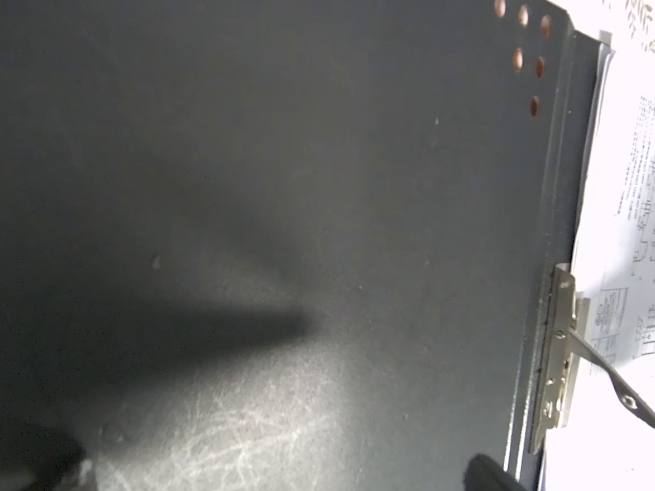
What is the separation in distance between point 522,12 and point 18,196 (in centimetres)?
19.1

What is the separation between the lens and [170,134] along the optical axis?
0.295ft

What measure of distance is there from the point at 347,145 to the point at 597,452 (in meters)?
0.27

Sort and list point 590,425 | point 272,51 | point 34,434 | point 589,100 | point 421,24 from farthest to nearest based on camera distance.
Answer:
1. point 590,425
2. point 589,100
3. point 421,24
4. point 272,51
5. point 34,434

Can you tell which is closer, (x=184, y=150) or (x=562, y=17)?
(x=184, y=150)

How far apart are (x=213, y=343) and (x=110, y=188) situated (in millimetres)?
46

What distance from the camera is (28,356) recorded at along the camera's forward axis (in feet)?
0.25

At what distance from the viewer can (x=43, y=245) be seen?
76 millimetres

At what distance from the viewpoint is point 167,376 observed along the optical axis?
94 mm

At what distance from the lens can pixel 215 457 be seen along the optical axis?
10.5cm

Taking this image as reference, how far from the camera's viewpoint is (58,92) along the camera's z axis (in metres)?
0.08

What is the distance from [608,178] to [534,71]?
8.7 centimetres

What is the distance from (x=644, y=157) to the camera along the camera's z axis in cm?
24.5

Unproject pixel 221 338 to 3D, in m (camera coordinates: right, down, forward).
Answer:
(-0.030, 0.025, 0.102)

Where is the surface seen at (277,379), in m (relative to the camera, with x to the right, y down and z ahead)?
(-0.016, 0.039, 0.115)

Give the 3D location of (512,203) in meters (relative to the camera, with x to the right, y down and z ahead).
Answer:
(0.078, -0.016, 0.176)

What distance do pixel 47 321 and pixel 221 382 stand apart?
0.05 meters

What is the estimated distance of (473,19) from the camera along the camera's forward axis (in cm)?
15.3

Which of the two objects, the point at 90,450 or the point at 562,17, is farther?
the point at 562,17

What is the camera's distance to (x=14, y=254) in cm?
7.3

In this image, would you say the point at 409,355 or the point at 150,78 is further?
the point at 409,355

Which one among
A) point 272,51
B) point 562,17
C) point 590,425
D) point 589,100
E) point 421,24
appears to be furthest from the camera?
point 590,425

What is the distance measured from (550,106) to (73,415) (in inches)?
8.39
